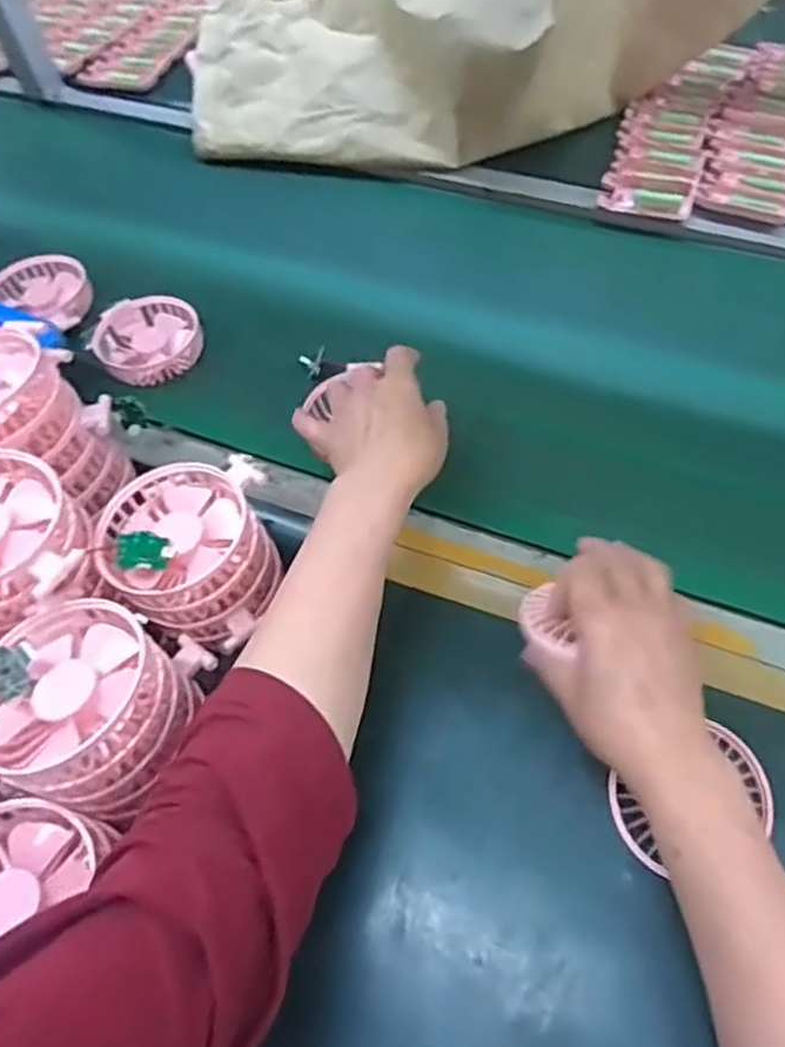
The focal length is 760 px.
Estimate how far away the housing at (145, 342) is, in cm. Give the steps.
Opposite edges: (87, 343), (205, 343)
Real span ≈ 10.7 cm
Span in pixels = 205 − 87 = 118 px
Depth = focal length × real span / span in pixels = 760 × 10.7 / 118 = 68.9 cm
